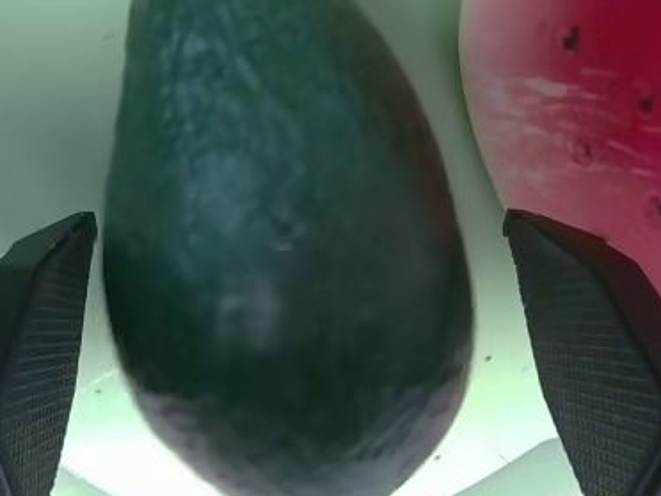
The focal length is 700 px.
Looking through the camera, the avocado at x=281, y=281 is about 10.3 cm away.
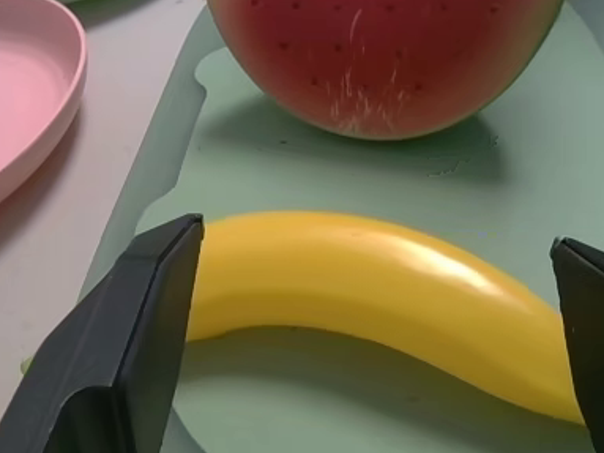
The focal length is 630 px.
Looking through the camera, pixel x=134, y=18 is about 37.6 cm away.
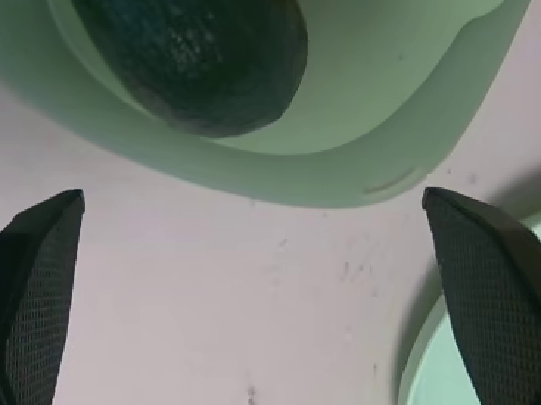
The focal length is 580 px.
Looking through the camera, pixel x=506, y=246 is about 10.2 cm away.
